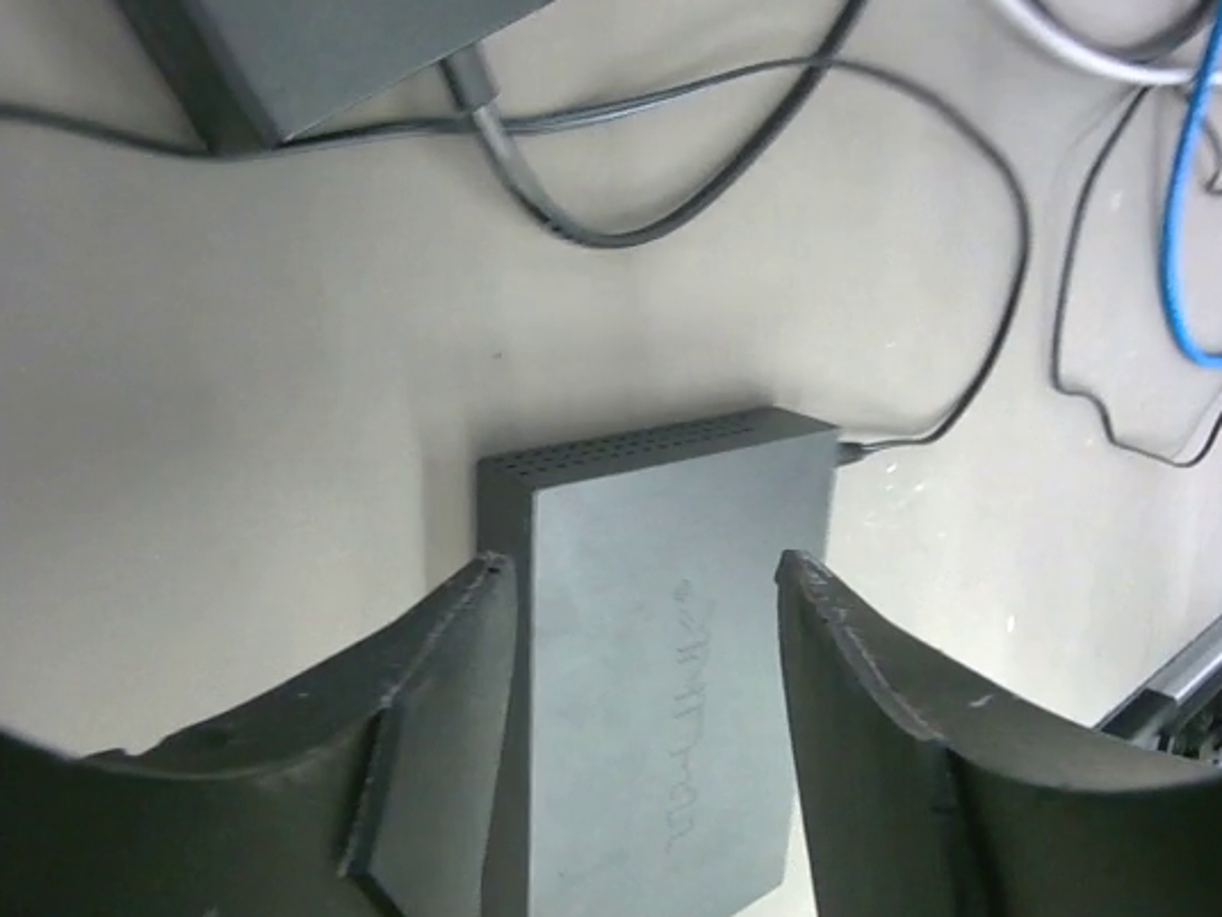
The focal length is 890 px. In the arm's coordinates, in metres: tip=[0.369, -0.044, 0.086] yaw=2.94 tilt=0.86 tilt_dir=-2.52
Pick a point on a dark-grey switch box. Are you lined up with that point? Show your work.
Dark-grey switch box: at (639, 829)
Going straight down, the gripper lands at: (456, 476)
Offset right in the image ≈ 0.038 m
Offset up in the image ≈ -0.102 m
Image right, in the arm's axes = (cos(yaw), sin(yaw)) = (cos(2.94), sin(2.94)) = (-0.980, 0.200)
Image up, in the arm's axes = (-sin(yaw), cos(yaw)) = (-0.200, -0.980)
Move = offset right × image right + offset up × image up = 0.038 × (-0.980, 0.200) + (-0.102) × (-0.200, -0.980) = (-0.017, 0.108) m
Target = tip + move = (0.369, -0.044) + (-0.017, 0.108) = (0.352, 0.064) m
Length of the move = √((-0.017)² + 0.108²) = 0.109 m
Lined up (within 0.02 m)? 0.109 ≥ 0.02, so no
